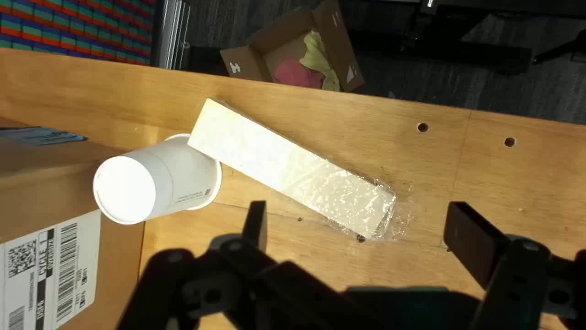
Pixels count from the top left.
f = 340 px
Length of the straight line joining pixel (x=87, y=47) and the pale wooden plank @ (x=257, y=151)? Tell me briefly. Roughly 88.9 centimeters in a straight line.
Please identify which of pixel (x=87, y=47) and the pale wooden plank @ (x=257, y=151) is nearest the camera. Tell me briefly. The pale wooden plank @ (x=257, y=151), it seems.
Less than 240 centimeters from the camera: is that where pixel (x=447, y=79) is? Yes.
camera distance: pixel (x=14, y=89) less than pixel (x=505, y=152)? No.
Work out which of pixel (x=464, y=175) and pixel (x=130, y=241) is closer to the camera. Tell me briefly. Pixel (x=464, y=175) sits closer.
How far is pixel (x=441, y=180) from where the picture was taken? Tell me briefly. Pixel (x=441, y=180) sits about 33.9 centimeters away.
